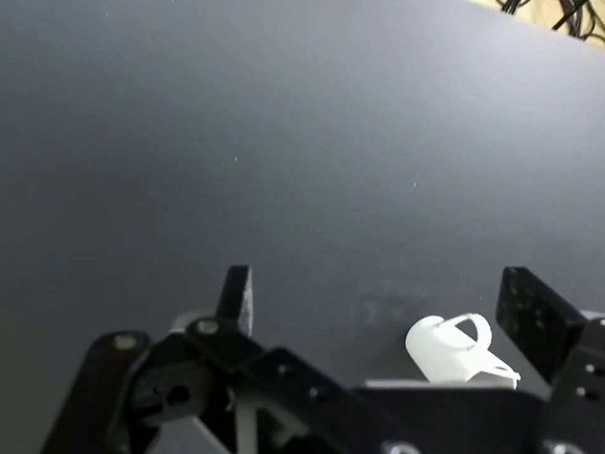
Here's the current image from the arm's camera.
Which one's further back, the surface at (125, 341) or the surface at (382, 236)?
A. the surface at (382, 236)
B. the surface at (125, 341)
=> A. the surface at (382, 236)
What distance separates the surface at (587, 289) from the camera?
A. 348 millimetres
B. 728 millimetres
C. 1523 millimetres
=> B. 728 millimetres
Estimate the extra distance from the camera to the surface at (402, 370) compared with the surface at (182, 351).
A. 254 millimetres
B. 558 millimetres
C. 2698 millimetres
D. 1227 millimetres
=> B. 558 millimetres
camera to the surface at (167, 432) distance pls
A. 1598 millimetres
B. 2639 millimetres
C. 585 millimetres
D. 967 millimetres
=> C. 585 millimetres
The surface at (182, 351) from the surface at (587, 289), distance?
A. 1238 millimetres
B. 779 millimetres
=> B. 779 millimetres
Looking at this photo, what's the depth of the surface at (178, 415)?
A. 114 millimetres
B. 73 millimetres
=> A. 114 millimetres
